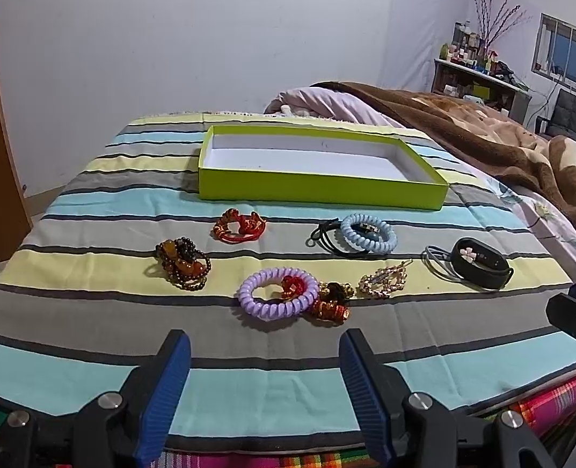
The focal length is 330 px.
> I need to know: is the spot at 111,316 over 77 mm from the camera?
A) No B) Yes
B
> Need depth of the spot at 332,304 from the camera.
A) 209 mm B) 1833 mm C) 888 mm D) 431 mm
A
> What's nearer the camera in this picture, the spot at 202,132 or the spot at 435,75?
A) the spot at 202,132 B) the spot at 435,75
A
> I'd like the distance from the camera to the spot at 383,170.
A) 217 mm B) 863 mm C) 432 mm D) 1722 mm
C
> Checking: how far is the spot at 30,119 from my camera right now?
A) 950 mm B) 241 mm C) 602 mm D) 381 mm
A
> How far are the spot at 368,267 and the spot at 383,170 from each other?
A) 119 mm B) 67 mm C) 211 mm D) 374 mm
C
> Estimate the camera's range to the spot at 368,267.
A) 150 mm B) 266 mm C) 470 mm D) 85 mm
B
